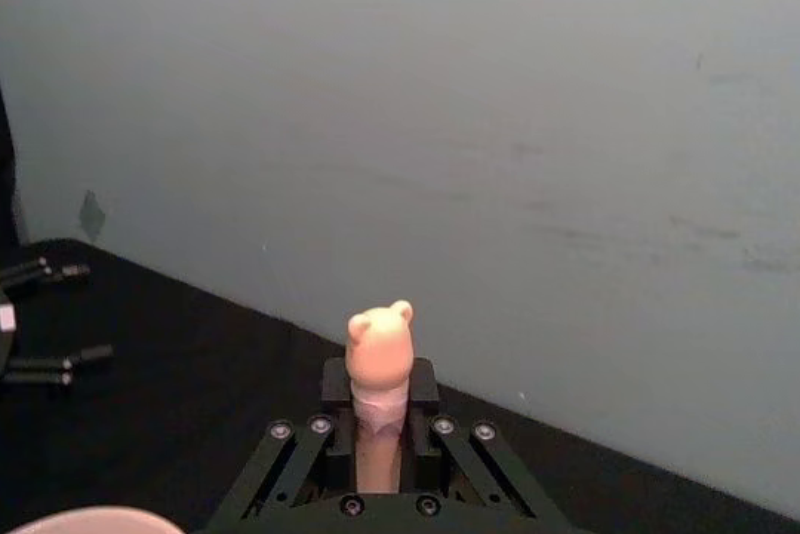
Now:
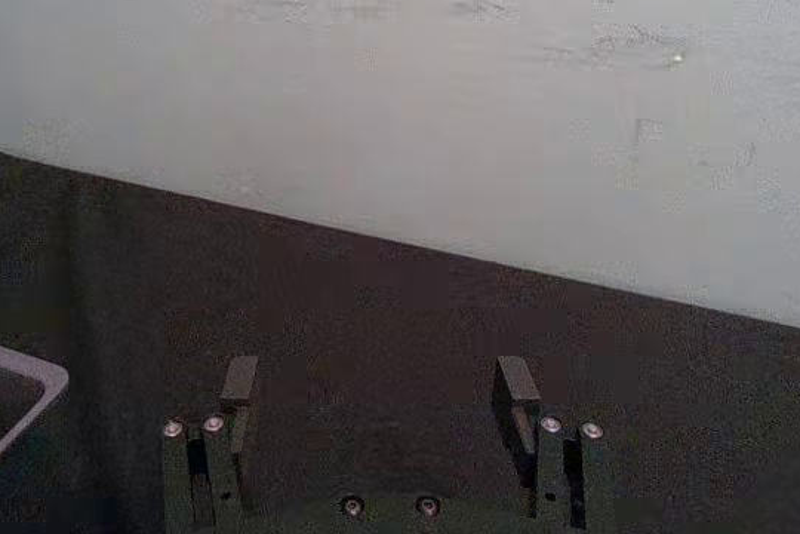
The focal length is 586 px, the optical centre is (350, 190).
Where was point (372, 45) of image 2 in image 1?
[663, 288]
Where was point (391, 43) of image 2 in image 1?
[684, 289]
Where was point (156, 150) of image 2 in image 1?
[445, 349]
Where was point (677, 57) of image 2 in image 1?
out of view
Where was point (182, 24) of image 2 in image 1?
[482, 252]
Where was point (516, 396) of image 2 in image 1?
on the gripper
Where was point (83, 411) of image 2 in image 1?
out of view
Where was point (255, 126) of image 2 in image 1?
[540, 343]
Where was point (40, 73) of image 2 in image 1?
[356, 274]
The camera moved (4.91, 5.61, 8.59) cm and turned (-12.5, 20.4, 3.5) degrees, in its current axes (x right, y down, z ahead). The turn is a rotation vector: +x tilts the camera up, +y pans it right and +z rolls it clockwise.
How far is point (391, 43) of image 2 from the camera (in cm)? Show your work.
Match in image 1: (684, 289)
Lens distortion: small
With the camera's turn undone = (684, 289) rotated by (12.5, -20.4, -3.5) degrees = (445, 143)
Disparity in y = 143 − 43 = 100 px
Pixels from centre = 143 − 190 = -47 px
Depth = (focal length × move down − pixels from centre × move ahead) / disparity = (586 × 5.61 − (-47) × 8.59) / 100 = (3287.46 − (-403.73)) / 100 = 3691.19 / 100 = 36.9 cm
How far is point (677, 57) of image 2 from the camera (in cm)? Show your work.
Match in image 1: out of view, so can't triangulate
Depth ≈ 32.1 cm
